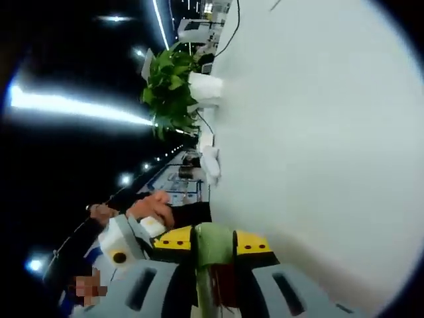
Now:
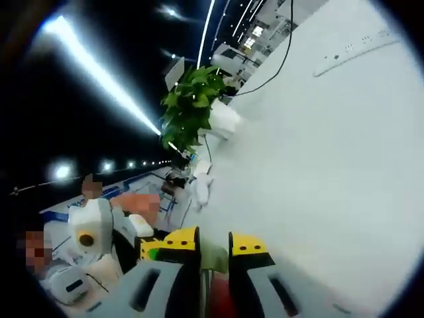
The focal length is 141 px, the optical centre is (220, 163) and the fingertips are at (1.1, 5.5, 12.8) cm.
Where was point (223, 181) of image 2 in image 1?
[227, 149]
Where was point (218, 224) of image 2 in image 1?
[232, 195]
